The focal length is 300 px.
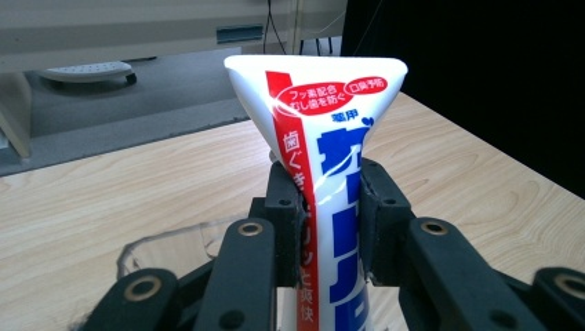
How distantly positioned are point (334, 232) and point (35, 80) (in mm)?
2044

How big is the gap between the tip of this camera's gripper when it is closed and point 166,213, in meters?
0.188

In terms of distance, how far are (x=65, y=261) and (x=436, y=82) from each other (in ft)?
3.630

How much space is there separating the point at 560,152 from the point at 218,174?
0.876m

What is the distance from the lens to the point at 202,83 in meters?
1.689

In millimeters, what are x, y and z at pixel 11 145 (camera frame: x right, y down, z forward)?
(-1028, -74, 1088)

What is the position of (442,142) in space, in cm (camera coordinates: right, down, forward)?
(19.0, -2.9, 38.0)

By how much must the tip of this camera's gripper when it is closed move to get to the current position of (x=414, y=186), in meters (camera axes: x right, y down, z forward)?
(0.117, 0.014, 0.197)

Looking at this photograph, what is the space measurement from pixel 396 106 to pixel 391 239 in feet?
1.308

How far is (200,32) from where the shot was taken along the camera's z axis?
1.188 m

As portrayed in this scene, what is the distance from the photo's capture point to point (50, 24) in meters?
0.946

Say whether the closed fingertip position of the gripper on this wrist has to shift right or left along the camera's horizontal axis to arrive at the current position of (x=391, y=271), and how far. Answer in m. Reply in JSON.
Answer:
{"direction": "right", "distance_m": 0.017}

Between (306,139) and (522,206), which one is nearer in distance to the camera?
(306,139)

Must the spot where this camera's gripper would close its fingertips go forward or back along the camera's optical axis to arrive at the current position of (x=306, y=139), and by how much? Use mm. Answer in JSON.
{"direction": "back", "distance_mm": 26}

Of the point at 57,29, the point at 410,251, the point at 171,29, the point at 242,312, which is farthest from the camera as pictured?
the point at 171,29

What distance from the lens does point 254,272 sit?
0.058 metres

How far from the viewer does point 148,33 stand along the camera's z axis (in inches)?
43.29

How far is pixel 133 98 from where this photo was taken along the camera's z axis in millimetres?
1506

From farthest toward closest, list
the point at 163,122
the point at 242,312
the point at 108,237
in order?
the point at 163,122 > the point at 108,237 > the point at 242,312

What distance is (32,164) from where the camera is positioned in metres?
1.097

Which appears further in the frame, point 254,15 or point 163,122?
point 163,122

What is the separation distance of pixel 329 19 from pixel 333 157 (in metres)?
1.547

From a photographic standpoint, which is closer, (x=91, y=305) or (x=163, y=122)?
(x=91, y=305)

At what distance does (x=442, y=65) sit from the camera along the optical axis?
3.244 ft

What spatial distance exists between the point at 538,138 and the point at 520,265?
0.725m

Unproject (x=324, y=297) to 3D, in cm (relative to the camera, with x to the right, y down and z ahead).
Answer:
(0.9, 3.8, 8.7)

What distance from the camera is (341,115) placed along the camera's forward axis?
90 mm
